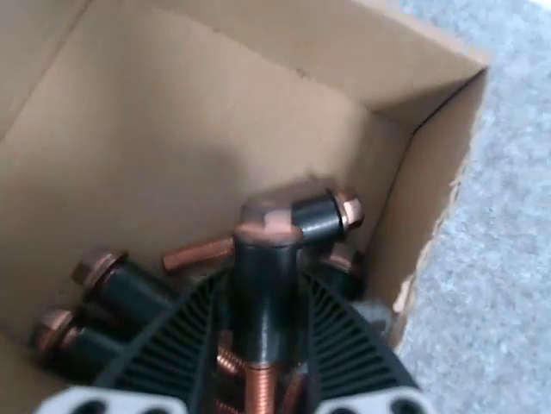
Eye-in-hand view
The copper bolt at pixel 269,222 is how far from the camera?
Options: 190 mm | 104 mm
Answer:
104 mm
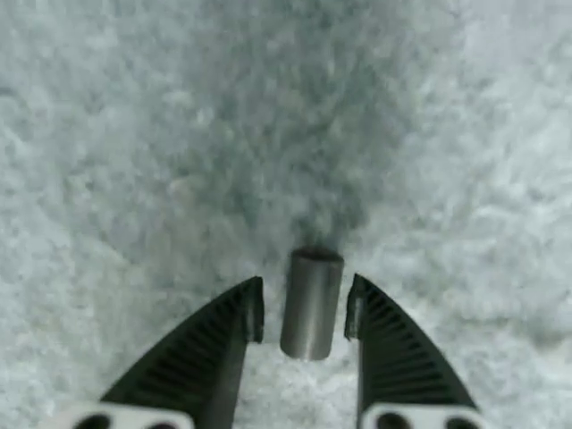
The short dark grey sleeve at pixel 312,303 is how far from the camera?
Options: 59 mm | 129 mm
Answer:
129 mm
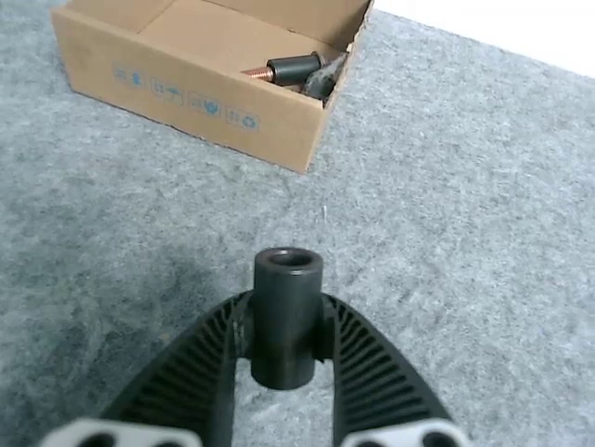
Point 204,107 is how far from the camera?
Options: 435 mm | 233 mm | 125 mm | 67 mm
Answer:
233 mm
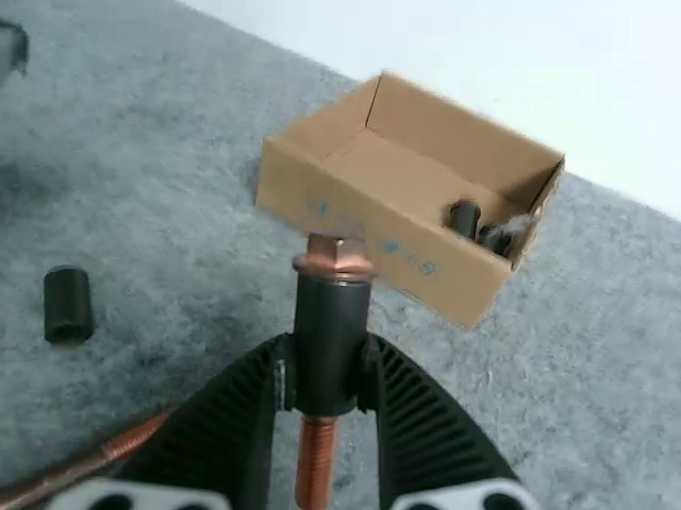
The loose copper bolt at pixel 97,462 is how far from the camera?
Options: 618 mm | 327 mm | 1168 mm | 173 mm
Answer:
173 mm
